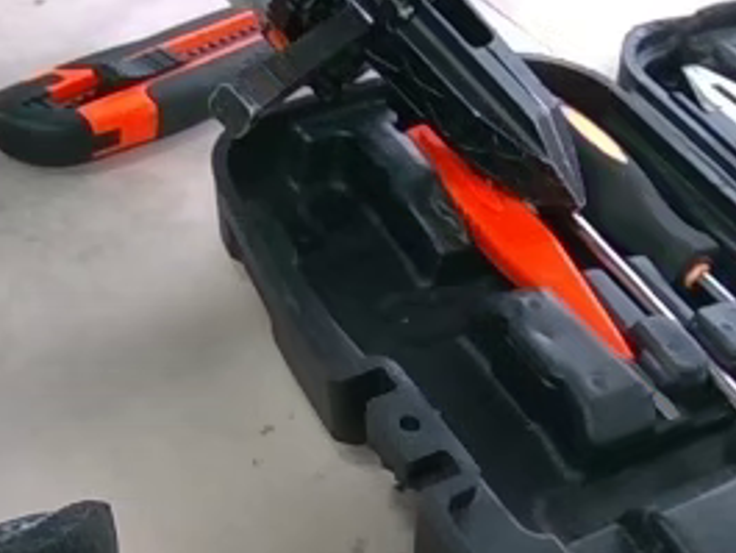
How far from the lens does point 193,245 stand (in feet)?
1.069

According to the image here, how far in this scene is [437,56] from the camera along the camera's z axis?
0.300m

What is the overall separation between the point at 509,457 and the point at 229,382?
0.077m

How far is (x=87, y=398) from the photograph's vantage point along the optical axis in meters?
0.282

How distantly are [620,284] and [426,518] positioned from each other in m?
0.104

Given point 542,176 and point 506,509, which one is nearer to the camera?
point 506,509

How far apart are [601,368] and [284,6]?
0.124 meters

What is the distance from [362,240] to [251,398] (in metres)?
0.058

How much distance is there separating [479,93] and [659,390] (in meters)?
0.092

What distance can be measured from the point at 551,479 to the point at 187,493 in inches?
3.48

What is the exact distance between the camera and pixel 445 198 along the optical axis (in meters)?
0.315

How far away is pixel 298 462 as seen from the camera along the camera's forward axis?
0.899ft

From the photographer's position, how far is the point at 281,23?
11.87 inches

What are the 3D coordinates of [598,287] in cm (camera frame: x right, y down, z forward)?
(6.2, 0.3, 30.0)

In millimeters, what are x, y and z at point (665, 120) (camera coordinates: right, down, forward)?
(92, -48, 349)

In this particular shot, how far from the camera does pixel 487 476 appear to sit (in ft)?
0.855

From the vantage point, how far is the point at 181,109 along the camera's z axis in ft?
1.158

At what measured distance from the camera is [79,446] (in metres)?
0.271

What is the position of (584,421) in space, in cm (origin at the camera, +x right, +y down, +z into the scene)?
(5.2, 3.5, 26.2)

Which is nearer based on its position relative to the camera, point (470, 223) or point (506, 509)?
point (506, 509)

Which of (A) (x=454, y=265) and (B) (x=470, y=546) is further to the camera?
(A) (x=454, y=265)
